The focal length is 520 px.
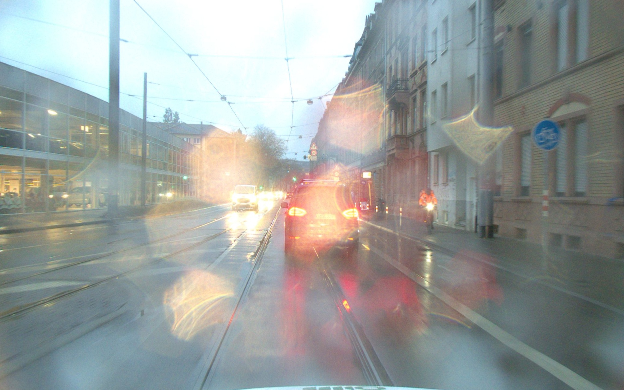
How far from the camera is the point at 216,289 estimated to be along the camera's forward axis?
26.8ft

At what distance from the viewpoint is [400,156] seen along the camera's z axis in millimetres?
32644

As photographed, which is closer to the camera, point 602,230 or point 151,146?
point 602,230

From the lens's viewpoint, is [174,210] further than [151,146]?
No

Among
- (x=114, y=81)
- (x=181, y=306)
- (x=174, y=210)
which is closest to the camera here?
(x=181, y=306)

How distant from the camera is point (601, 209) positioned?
41.5ft

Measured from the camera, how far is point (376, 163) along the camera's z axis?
4466cm

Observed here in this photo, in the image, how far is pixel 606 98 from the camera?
1240 centimetres

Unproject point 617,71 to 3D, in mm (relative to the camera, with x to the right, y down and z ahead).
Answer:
(6884, -2640, 12039)

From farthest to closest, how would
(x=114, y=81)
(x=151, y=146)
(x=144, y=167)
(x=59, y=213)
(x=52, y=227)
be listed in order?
(x=151, y=146) > (x=144, y=167) > (x=59, y=213) > (x=114, y=81) > (x=52, y=227)

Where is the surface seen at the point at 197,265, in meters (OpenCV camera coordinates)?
(-2.41, 1.41, 10.54)

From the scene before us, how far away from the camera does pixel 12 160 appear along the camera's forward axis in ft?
89.9

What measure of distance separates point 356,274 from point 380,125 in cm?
3223

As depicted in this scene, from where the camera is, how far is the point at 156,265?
10441 millimetres

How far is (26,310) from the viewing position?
6.57 m

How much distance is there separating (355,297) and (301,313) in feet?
4.13

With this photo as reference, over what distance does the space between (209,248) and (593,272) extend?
900 cm

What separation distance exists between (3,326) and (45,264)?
17.7ft

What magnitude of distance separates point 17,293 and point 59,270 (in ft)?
7.96

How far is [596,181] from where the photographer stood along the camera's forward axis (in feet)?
41.9

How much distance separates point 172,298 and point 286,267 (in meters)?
4.26

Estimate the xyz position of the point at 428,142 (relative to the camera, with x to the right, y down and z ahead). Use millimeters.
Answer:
(5493, -2289, 25770)

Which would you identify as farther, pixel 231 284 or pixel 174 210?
pixel 174 210
